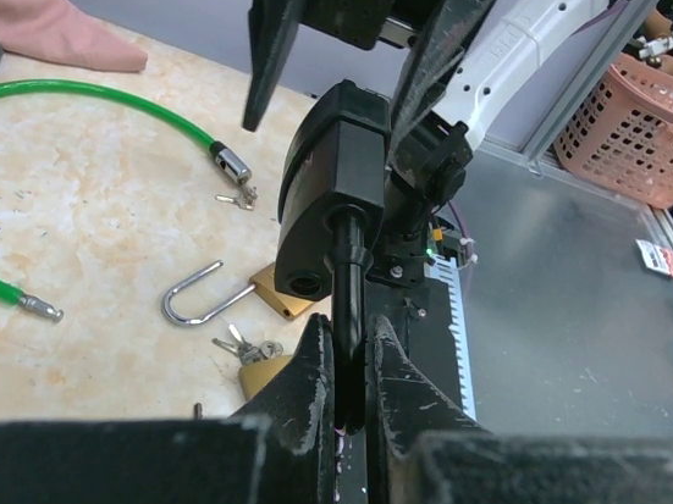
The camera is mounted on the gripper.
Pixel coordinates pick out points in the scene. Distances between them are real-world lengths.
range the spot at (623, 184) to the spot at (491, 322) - 49 cm
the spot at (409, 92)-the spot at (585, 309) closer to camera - the spot at (409, 92)
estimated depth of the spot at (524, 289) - 63 cm
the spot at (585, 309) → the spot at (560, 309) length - 4 cm
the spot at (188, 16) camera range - 77 cm
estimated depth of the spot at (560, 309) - 63 cm
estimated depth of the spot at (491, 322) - 57 cm
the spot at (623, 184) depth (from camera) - 89 cm
